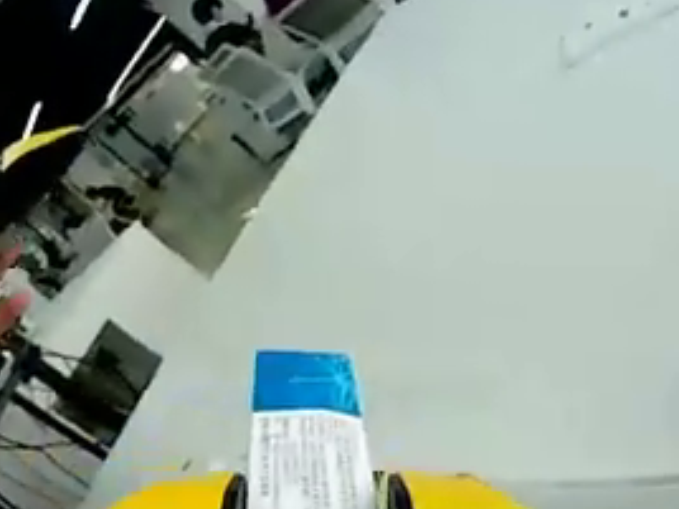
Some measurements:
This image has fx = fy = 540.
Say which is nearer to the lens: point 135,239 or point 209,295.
point 209,295
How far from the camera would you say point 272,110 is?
283 centimeters
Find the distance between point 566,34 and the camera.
38 centimeters
